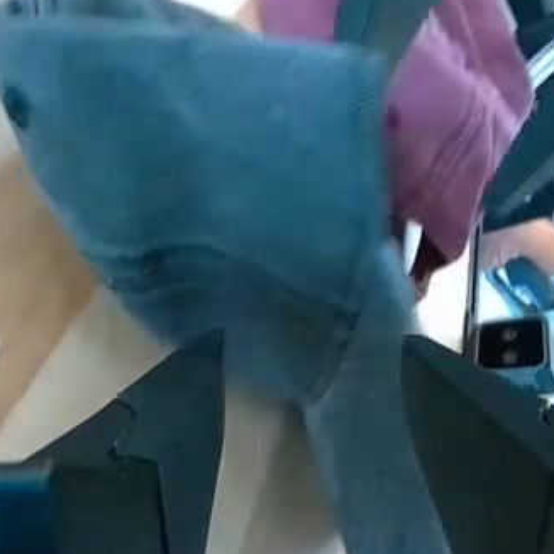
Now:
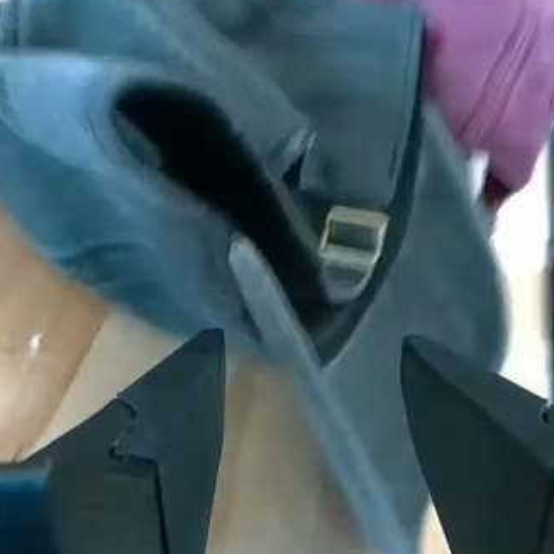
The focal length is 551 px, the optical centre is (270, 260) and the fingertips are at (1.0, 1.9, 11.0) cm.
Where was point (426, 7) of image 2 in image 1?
[389, 89]
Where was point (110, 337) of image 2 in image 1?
[69, 351]
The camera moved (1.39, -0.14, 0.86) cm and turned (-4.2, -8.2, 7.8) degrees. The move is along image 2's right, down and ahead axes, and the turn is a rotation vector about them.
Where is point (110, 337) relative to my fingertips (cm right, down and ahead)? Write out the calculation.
Same point in image 1: (69, 351)
Lens distortion: small
Corrected for the turn = (69, 351) rotated by (4.2, 8.2, -7.8) degrees = (167, 327)
Parallax in x = 167 − 110 = 57 px
Pixels from centre = 167 − 270 = -103 px
Depth = (focal length × move right − pixels from centre × move ahead) ÷ parallax = (551 × 1.39 − (-103) × 0.86) ÷ 57 = (765.89 − (-88.58)) ÷ 57 = 854.47 ÷ 57 = 15.0 cm
Right of the camera = (x − centre x) × depth ÷ focal length = (110 − 270) × 15.0 ÷ 551 = -4.4 cm
Down from the camera = (y − centre y) × depth ÷ focal length = (337 − 260) × 15.0 ÷ 551 = 2.1 cm
From the fingertips = (right, down, depth) − fingertips = (-4.4, 2.1, 15.0) − (1.0, 1.9, 11.0) = (-5.4, 0.2, 4.0) cm
Would the fingertips close on that exact spot? no
